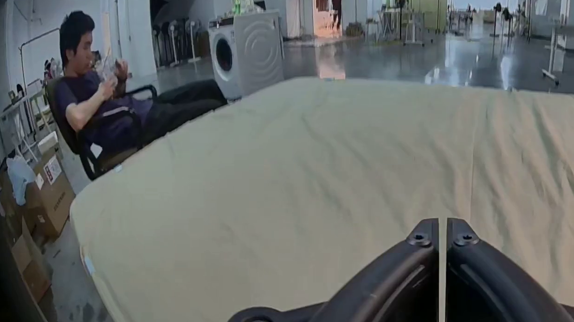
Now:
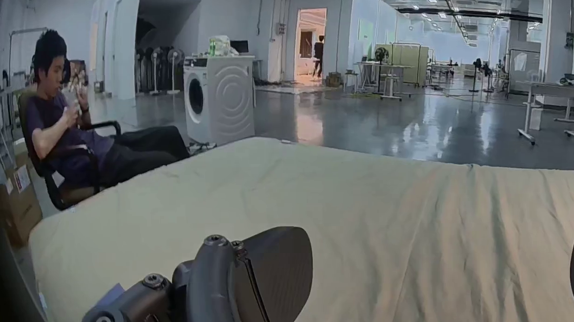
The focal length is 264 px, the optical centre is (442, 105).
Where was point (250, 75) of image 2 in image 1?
[276, 28]
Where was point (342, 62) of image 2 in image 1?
[361, 12]
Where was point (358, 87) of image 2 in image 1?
[379, 35]
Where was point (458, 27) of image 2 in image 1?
out of view
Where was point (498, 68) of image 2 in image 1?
[517, 13]
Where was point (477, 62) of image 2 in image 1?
[497, 6]
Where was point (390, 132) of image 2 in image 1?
[414, 76]
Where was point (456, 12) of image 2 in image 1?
out of view
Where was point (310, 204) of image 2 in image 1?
[371, 121]
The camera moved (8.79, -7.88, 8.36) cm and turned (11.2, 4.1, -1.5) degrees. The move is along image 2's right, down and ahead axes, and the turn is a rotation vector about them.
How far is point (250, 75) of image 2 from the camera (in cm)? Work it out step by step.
Same point in image 1: (276, 28)
Lens distortion: too large to triangulate
Depth ≈ 218.5 cm
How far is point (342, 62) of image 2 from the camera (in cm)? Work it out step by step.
Same point in image 1: (361, 12)
Lens distortion: too large to triangulate
Depth ≈ 672.6 cm
